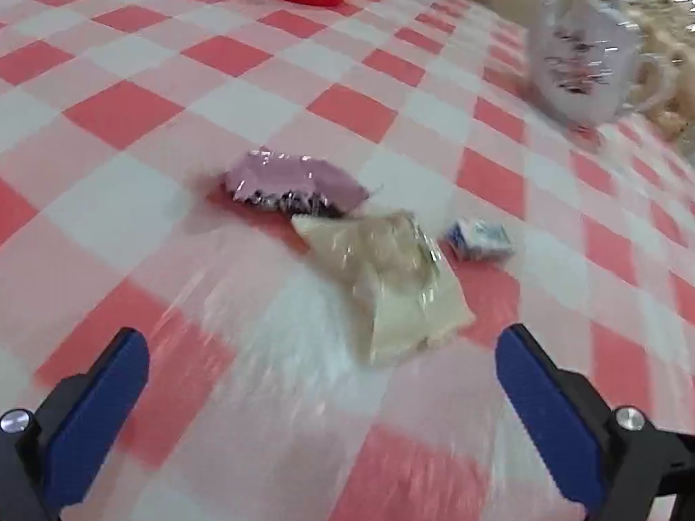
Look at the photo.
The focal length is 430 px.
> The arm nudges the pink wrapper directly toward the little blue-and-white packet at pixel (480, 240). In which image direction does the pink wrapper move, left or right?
Right
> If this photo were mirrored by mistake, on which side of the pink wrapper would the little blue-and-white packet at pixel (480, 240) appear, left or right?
Left
